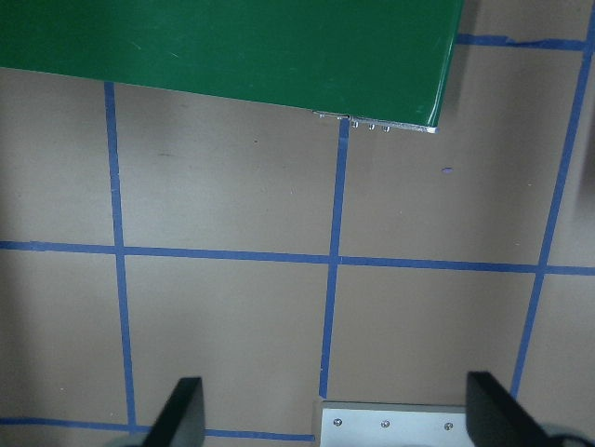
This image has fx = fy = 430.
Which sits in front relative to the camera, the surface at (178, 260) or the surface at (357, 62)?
The surface at (357, 62).
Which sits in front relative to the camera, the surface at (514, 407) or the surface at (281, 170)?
The surface at (514, 407).
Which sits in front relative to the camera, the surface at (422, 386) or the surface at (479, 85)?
The surface at (479, 85).
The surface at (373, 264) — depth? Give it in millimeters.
490mm.
